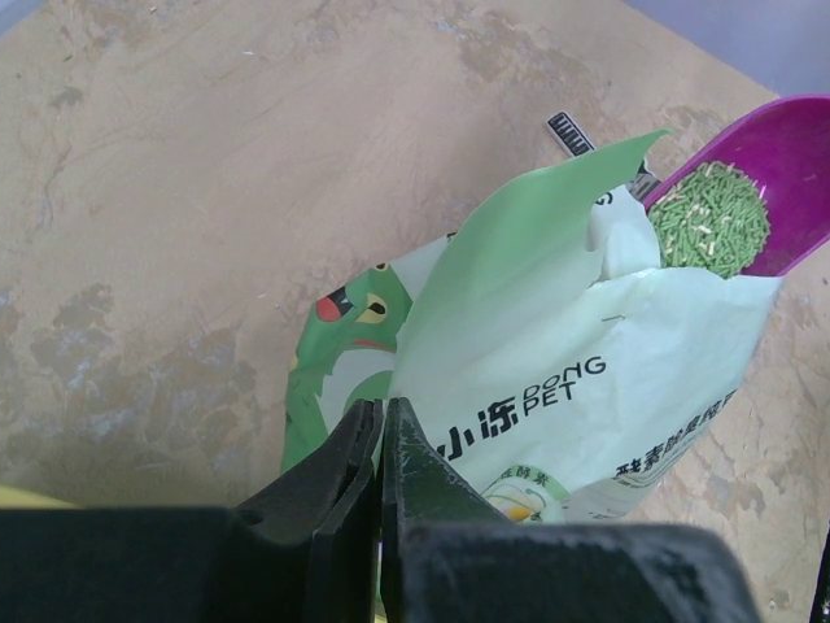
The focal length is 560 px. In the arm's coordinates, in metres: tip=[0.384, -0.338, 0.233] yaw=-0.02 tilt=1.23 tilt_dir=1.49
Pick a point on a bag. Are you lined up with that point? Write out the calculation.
Bag: at (564, 351)
Spot straight below the gripper: (340, 490)
Offset right in the picture ≈ 0.059 m
Offset up in the picture ≈ 0.024 m
Picture right, in the arm's axes = (cos(yaw), sin(yaw)) = (cos(-0.02), sin(-0.02)) = (1.000, -0.020)
Picture up, in the arm's axes = (-sin(yaw), cos(yaw)) = (0.020, 1.000)
Move = offset right * picture right + offset up * picture up = 0.059 * (1.000, -0.020) + 0.024 * (0.020, 1.000) = (0.059, 0.023) m
Target = tip + move = (0.384, -0.338) + (0.059, 0.023) = (0.443, -0.315) m
Length of the move = sqrt(0.059^2 + 0.023^2) = 0.063 m
Lined up (within 0.02 m)? 0.063 >= 0.02, so no
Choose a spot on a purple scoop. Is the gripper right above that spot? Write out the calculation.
Purple scoop: at (808, 146)
Spot straight below the gripper: (340, 490)
Offset right in the picture ≈ 0.165 m
Offset up in the picture ≈ 0.111 m
Picture right, in the arm's axes = (cos(yaw), sin(yaw)) = (cos(-0.02), sin(-0.02)) = (1.000, -0.020)
Picture up, in the arm's axes = (-sin(yaw), cos(yaw)) = (0.020, 1.000)
Move = offset right * picture right + offset up * picture up = 0.165 * (1.000, -0.020) + 0.111 * (0.020, 1.000) = (0.167, 0.108) m
Target = tip + move = (0.384, -0.338) + (0.167, 0.108) = (0.551, -0.230) m
Length of the move = sqrt(0.167^2 + 0.108^2) = 0.199 m
Lined up (within 0.02 m)? 0.199 >= 0.02, so no
